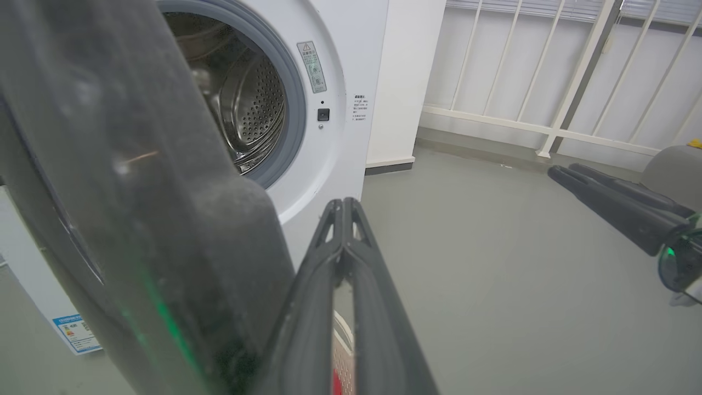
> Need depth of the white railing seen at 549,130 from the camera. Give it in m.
1.66
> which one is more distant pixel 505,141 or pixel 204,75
pixel 505,141
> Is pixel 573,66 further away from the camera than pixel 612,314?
yep
